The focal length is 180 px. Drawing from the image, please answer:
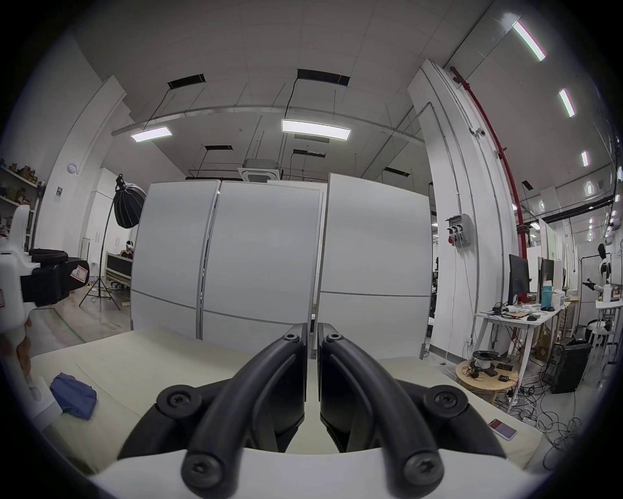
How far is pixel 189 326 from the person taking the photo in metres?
1.370

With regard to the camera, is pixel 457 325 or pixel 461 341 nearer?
pixel 461 341

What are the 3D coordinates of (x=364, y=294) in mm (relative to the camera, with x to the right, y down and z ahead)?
(471, 392, 1558)

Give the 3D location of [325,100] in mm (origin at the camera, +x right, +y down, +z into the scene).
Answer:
(361, -3914, 3794)

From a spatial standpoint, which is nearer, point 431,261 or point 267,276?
point 267,276

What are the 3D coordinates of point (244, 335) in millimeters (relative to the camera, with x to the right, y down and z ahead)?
(-579, 734, 1423)

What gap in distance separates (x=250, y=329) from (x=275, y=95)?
205.65 inches

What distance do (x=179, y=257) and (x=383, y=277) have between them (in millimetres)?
1917

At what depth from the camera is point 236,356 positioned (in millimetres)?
942

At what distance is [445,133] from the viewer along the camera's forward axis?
2.049 metres

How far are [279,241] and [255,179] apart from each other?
374.7 cm

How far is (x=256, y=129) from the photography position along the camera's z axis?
516.7 centimetres

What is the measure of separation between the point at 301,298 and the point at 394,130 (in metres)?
4.247

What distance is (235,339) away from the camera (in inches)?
55.47

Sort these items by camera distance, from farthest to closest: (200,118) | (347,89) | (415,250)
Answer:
(200,118), (347,89), (415,250)

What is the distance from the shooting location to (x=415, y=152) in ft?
17.519

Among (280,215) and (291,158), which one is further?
(291,158)

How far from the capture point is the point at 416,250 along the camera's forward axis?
168.0 cm

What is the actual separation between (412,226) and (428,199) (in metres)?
0.454

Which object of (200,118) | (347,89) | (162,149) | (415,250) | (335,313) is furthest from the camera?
(162,149)

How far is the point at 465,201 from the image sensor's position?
1.824 metres

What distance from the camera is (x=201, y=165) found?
702.4 centimetres

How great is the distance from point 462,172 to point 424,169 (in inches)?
213.30
